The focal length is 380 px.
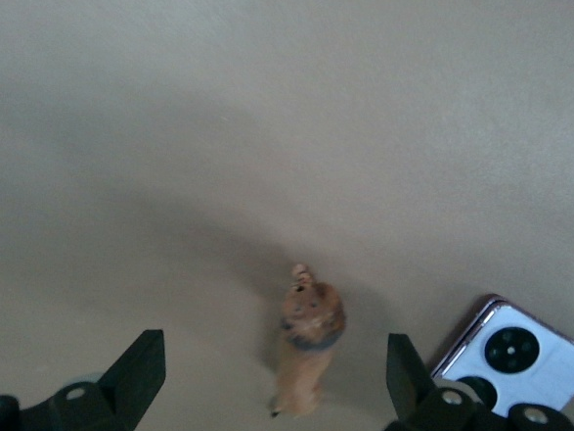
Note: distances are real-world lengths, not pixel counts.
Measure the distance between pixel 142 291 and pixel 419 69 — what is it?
0.221 m

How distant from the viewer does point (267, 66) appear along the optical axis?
0.219 metres

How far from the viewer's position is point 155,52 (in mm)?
225

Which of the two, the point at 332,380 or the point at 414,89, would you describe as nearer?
the point at 414,89

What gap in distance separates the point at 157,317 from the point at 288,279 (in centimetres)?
9.4

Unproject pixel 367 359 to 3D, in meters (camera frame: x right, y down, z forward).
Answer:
(0.053, 0.094, 0.246)

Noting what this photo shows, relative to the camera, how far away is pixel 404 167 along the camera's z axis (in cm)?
22.1

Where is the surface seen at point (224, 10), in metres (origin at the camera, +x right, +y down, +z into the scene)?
(-0.036, -0.117, 0.216)

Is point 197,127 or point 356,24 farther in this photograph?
point 197,127

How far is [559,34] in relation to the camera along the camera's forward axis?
0.649 feet

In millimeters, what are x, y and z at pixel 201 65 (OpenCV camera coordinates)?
(-50, -88, 223)

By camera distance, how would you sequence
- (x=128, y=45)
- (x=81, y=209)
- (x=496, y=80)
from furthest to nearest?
(x=81, y=209), (x=128, y=45), (x=496, y=80)

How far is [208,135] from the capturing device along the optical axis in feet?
0.756

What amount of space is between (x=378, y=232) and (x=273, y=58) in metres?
0.120

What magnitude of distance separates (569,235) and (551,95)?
82 mm

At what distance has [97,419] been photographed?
0.092m

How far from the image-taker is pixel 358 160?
0.731ft

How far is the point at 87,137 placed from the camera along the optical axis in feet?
0.786

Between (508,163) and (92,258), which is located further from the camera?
(92,258)

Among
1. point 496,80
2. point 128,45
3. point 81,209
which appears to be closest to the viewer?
point 496,80

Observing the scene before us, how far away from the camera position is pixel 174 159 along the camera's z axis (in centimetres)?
23.6

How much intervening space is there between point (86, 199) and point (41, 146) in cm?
4.3

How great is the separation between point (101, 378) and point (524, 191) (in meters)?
0.228
